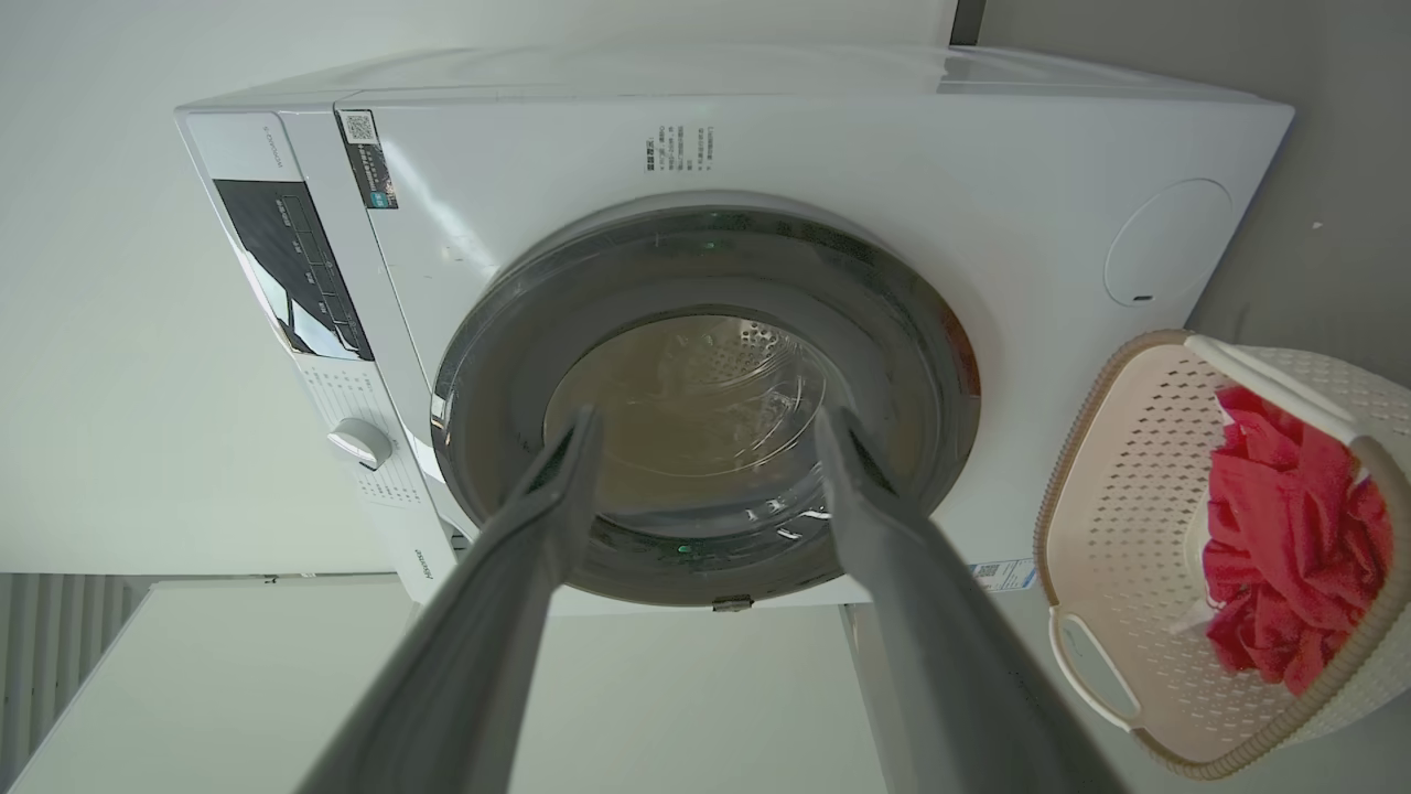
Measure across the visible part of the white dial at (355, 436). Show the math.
Physical size: about 5.3 cm
Endpoints: (339, 424), (387, 459)
Size in pixels = sqrt((387 - 339)^2 + (459 - 424)^2) = 59 px
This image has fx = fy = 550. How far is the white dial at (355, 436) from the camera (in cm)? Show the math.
Depth = focal length * physical size / size in pixels = 550 * 5.3 / 59 = 49.4 cm
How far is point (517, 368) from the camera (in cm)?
43.4
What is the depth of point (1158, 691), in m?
0.43
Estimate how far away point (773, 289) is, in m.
0.40
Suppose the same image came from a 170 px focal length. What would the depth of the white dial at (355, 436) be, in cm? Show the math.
Depth = focal length * physical size / size in pixels = 170 * 5.3 / 59 = 15.3 cm
